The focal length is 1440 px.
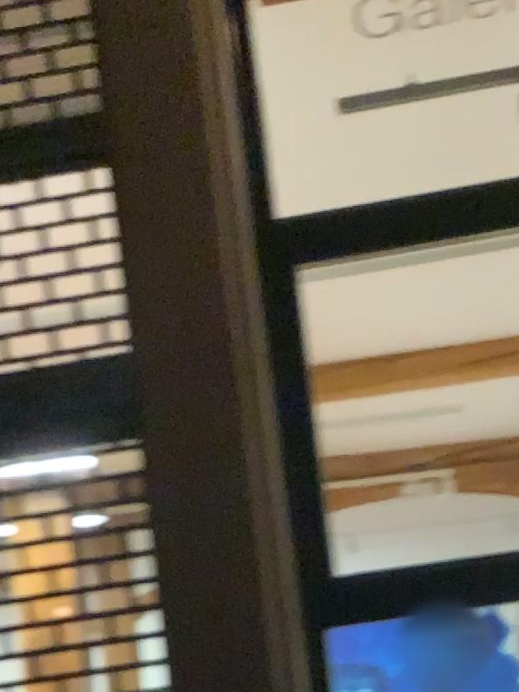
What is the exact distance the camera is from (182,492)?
307cm

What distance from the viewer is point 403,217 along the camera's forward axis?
10.9ft

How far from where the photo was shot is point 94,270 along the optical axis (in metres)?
3.31

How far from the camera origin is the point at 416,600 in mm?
3079

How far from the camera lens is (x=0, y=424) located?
336 centimetres

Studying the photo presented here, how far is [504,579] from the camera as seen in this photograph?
121 inches

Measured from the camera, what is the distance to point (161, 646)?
302 cm

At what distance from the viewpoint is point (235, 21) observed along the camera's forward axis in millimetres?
3416
